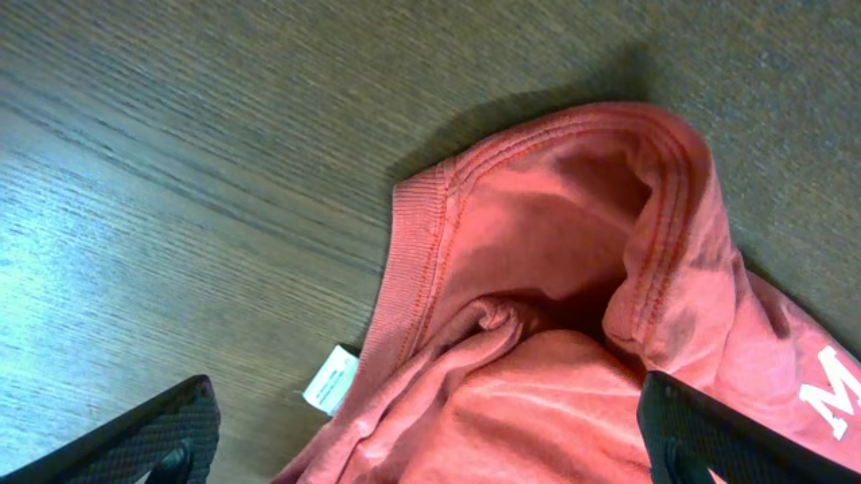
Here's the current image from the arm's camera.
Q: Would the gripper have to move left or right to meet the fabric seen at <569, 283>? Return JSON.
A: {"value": "right"}
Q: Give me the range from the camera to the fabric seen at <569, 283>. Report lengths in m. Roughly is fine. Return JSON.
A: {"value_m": 0.16}
